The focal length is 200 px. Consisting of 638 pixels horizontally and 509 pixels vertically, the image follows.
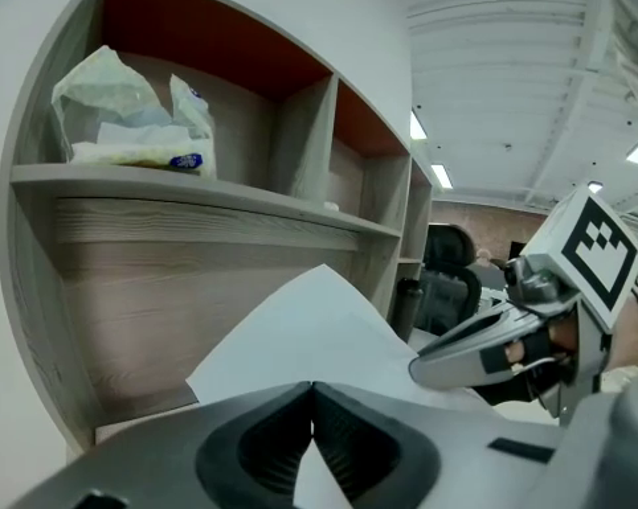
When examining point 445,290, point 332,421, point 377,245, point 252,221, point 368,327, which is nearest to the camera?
point 332,421

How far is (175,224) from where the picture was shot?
234mm

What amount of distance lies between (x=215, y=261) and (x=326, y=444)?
291mm

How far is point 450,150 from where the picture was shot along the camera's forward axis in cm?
292.3

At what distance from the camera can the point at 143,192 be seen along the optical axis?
6.12 inches

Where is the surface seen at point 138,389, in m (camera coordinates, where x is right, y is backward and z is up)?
(-0.287, -0.200, -0.202)

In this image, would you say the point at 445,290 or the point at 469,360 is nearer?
the point at 469,360

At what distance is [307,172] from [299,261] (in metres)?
0.203

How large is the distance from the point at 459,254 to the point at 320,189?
0.684 m

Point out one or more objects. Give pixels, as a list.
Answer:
- sheet [313, 333]
- plastic bag [127, 115]

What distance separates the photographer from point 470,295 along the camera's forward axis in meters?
0.594

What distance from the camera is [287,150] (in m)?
0.306

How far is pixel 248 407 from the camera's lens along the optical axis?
62 mm

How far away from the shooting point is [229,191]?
6.82 inches

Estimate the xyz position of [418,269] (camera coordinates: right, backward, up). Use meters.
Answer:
(0.360, -0.679, -0.045)

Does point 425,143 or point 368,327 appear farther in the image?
point 425,143

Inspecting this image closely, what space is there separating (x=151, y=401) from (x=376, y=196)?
0.673 m

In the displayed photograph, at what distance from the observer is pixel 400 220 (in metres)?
0.492
